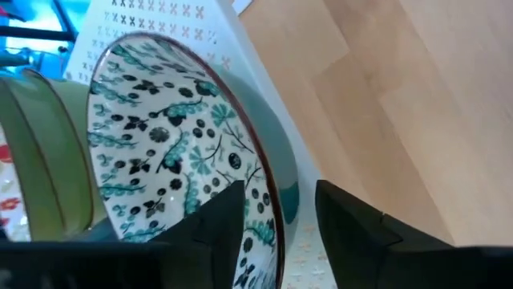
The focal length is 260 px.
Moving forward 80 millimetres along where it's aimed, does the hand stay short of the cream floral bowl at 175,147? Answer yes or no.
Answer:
no
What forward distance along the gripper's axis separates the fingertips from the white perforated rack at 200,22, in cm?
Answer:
5.4 centimetres
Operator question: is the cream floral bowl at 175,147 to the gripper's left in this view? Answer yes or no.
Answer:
yes
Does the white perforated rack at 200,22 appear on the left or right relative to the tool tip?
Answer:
left
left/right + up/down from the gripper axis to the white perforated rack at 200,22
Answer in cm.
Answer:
4.1 centimetres to the left / 7.0 centimetres up
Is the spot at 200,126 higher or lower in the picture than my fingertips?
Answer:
higher
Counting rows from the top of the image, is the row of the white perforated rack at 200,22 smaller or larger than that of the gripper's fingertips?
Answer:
smaller
